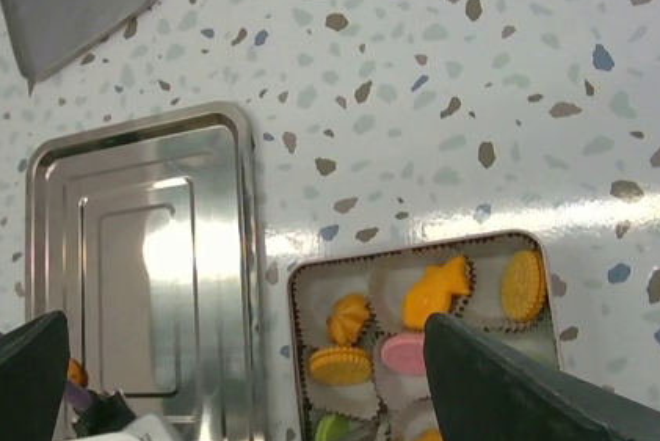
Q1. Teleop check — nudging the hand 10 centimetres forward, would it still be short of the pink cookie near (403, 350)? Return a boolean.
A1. true

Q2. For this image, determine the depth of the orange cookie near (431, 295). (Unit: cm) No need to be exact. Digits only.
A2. 44

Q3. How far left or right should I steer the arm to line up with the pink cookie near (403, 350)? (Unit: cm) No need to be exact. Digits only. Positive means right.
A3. 11

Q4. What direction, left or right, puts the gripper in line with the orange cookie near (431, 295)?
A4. right

